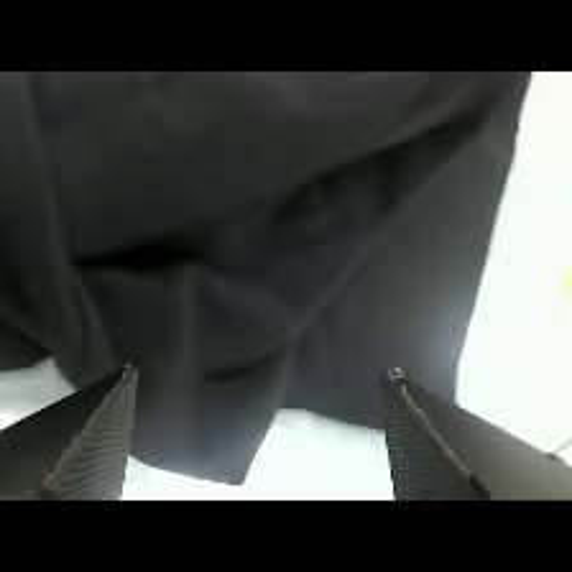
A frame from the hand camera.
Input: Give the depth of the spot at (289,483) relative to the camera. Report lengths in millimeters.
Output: The depth is 371 mm.
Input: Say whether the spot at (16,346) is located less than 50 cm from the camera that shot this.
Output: Yes
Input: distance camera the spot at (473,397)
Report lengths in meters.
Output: That's 0.506 m.
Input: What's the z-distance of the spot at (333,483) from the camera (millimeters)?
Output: Around 400 mm.
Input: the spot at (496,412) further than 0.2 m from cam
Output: Yes
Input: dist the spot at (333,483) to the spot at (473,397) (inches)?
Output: ~6.7 in
